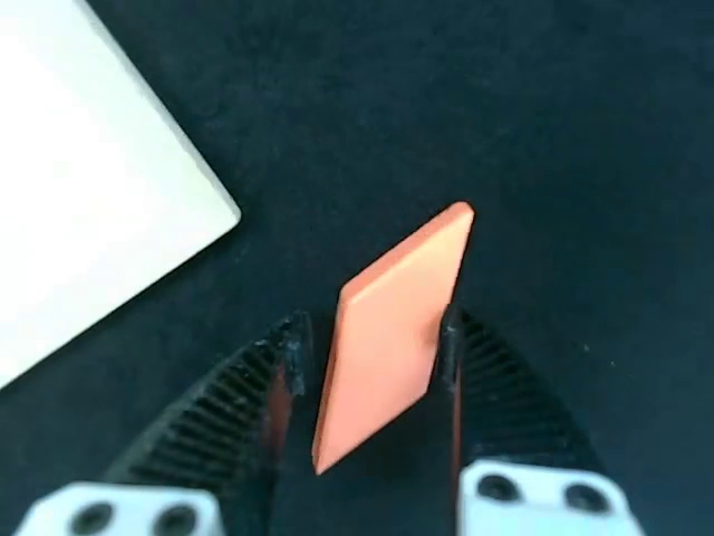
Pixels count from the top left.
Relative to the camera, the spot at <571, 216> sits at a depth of 132mm.
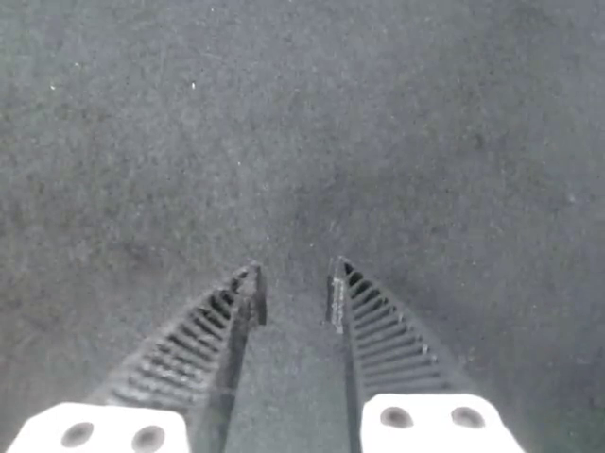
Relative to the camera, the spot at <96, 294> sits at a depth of 150mm.
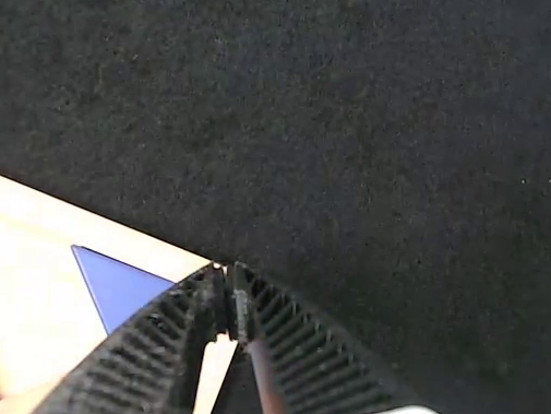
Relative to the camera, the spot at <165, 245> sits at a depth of 157mm.
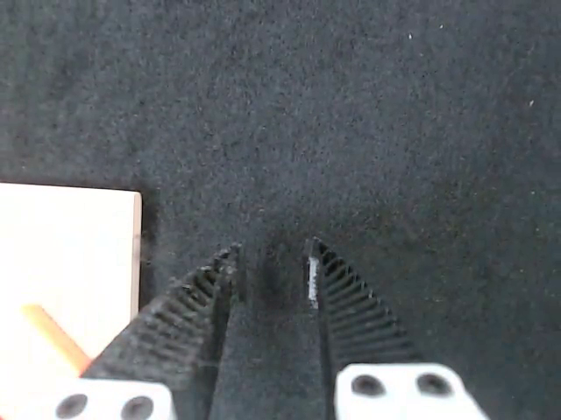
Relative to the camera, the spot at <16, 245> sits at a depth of 132mm.
